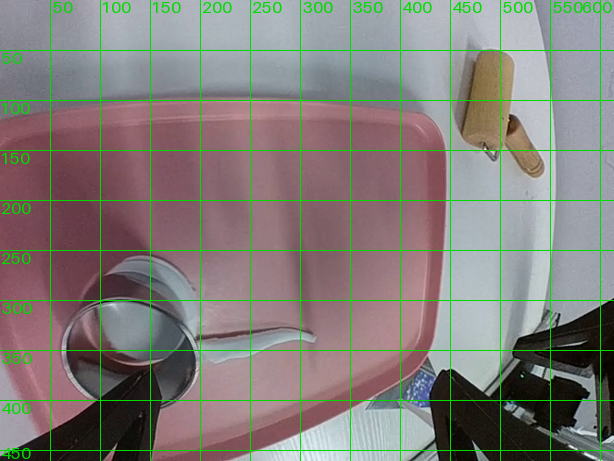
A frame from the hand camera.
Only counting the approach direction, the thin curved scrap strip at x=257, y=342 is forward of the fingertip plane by 76 mm.
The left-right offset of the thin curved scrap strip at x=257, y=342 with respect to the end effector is 25 mm left.
